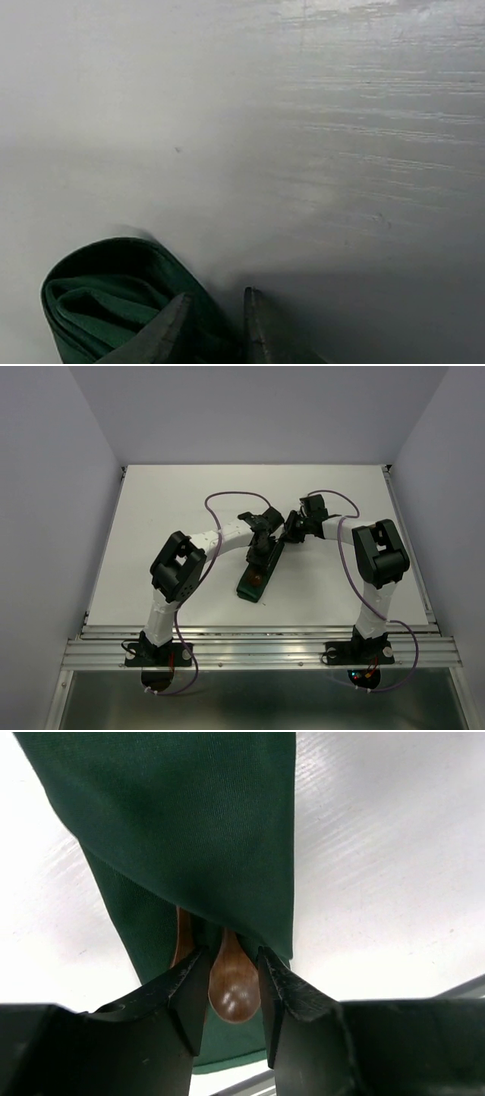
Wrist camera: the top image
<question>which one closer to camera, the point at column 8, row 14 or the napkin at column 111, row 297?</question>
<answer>Of the point at column 8, row 14 and the napkin at column 111, row 297, nearest the camera position is the napkin at column 111, row 297.</answer>
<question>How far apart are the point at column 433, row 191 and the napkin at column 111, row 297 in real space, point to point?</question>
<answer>The napkin at column 111, row 297 lies at a distance from the point at column 433, row 191 of about 3.7 inches.</answer>
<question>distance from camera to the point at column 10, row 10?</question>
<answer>The estimated depth of the point at column 10, row 10 from the camera is 7.0 inches.</answer>
